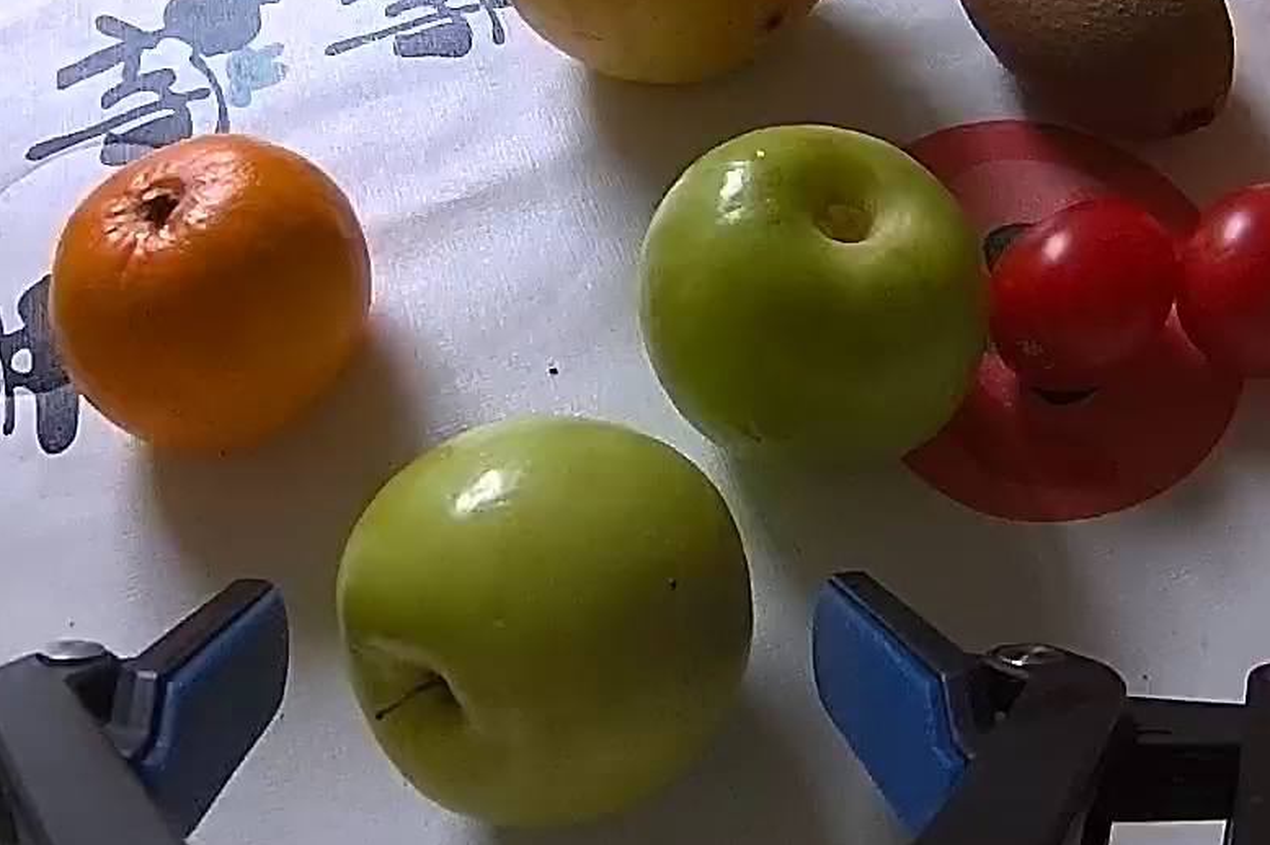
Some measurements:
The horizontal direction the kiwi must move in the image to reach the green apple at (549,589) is left.
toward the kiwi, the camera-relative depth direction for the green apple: farther
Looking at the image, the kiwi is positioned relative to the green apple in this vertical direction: up.
